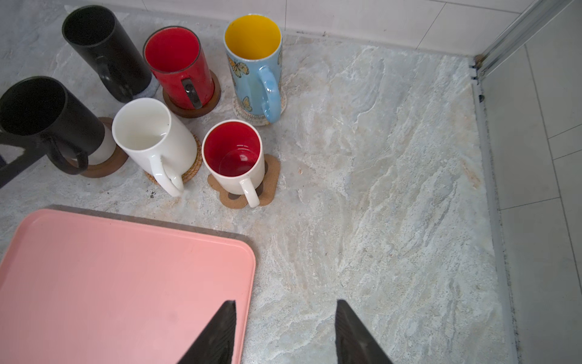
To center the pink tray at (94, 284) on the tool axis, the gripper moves 284 mm left and 166 mm down.
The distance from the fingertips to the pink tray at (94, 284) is 368 mm.
